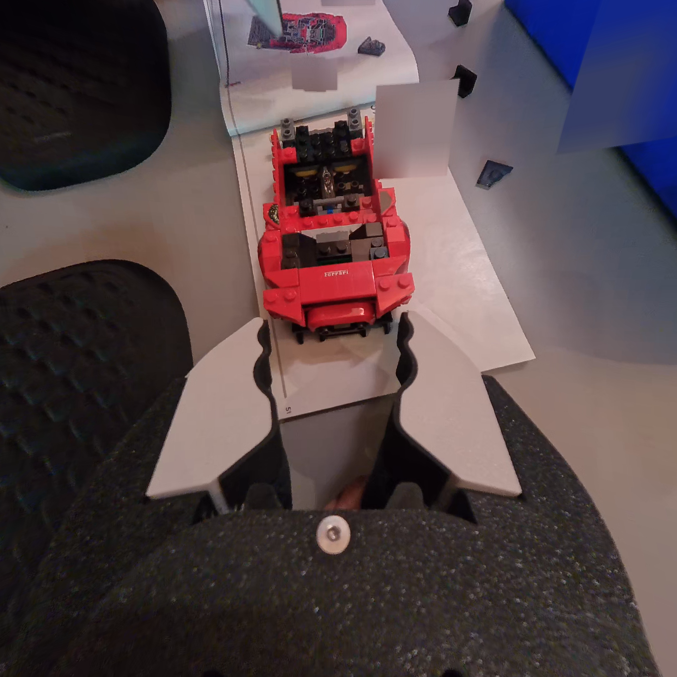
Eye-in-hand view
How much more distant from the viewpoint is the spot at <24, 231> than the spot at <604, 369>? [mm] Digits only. 49
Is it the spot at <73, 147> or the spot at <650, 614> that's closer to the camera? spot at <650, 614>
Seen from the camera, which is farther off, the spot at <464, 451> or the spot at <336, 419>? spot at <336, 419>
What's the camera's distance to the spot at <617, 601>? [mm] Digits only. 45
